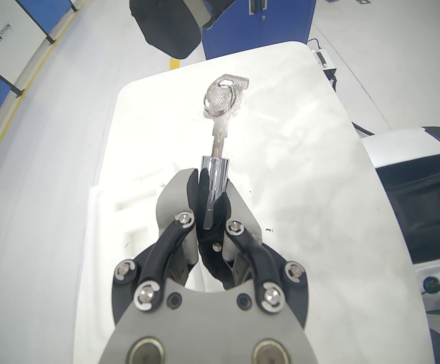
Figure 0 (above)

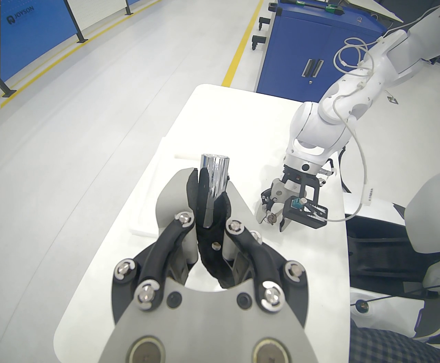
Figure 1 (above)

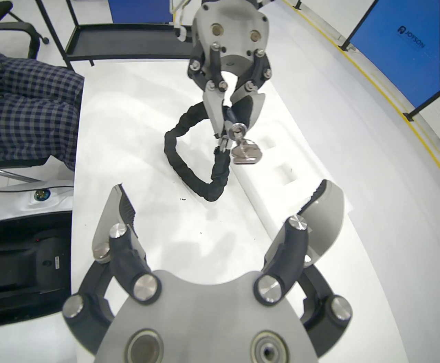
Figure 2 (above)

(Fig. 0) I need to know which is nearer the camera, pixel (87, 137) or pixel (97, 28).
Pixel (87, 137).

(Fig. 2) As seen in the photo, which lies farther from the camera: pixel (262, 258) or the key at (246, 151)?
Pixel (262, 258).

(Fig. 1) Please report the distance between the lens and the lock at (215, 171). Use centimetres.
Approx. 11.0 centimetres.

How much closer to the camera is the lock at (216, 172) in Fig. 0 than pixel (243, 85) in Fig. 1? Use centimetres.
172.6 centimetres.

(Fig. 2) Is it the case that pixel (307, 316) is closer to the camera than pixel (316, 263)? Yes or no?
Yes.

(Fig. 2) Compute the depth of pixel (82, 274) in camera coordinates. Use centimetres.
Approx. 26.2 centimetres.

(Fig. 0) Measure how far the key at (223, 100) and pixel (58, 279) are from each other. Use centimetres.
Approx. 152.2 centimetres.

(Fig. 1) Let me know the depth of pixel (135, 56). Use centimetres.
Approx. 214.8 centimetres.

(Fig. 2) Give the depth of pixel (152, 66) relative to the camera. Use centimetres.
Approx. 52.7 centimetres.

